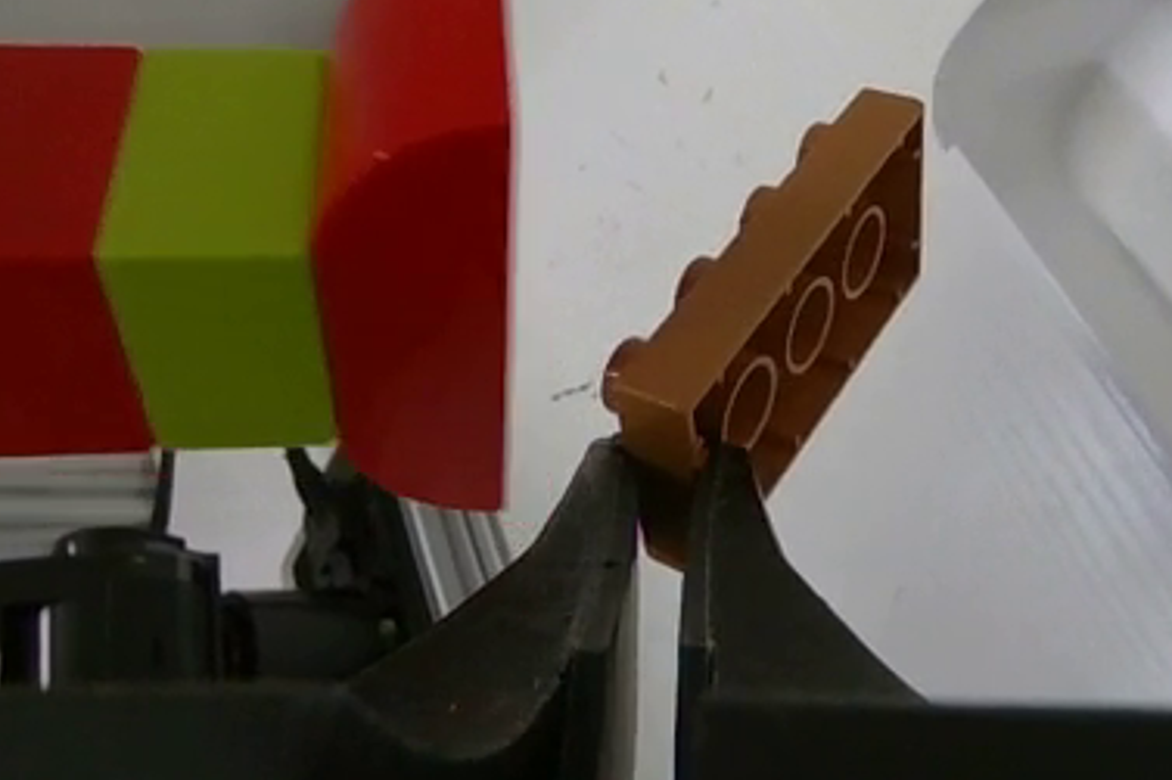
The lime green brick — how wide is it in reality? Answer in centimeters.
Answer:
Approximately 1.8 cm.
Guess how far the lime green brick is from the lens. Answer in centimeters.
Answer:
Approximately 11.4 cm.
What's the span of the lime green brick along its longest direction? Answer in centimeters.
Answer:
Approximately 4.3 cm.
